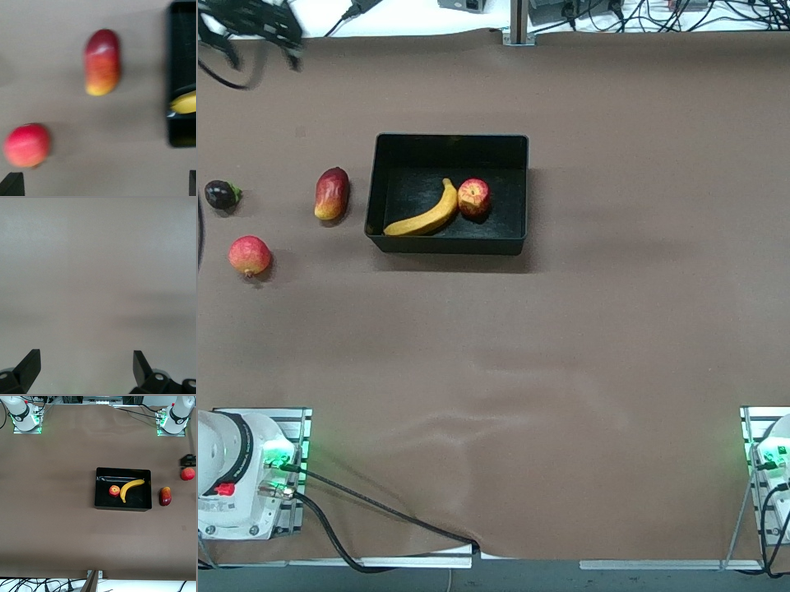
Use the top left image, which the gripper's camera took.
[request] What's the span of the oblong dark-red fruit at 102,62 along its longest direction? Use centimeters. A rough figure will do. Return JSON.
[reply] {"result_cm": 11}
[request] Set the gripper width for the oblong dark-red fruit at 102,62: how wide is it? Use centimeters. A rough figure will do. Return JSON.
[reply] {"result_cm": 6}
[request] Measure how far the oblong dark-red fruit at 102,62 and the round red pomegranate at 27,145 are from each other. Use centimeters. A rough figure will do. Return JSON.
[reply] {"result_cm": 21}
